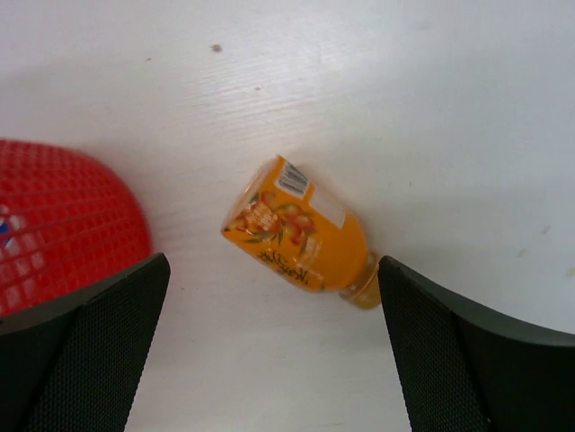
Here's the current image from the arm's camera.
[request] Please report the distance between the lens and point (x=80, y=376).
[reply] 8.6 cm
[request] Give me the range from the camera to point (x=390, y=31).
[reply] 23.5 cm
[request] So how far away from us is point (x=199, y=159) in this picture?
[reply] 27.7 cm
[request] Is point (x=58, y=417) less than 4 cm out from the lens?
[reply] No
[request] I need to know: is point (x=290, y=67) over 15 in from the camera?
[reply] No
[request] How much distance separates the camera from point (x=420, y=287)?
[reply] 10.5 cm
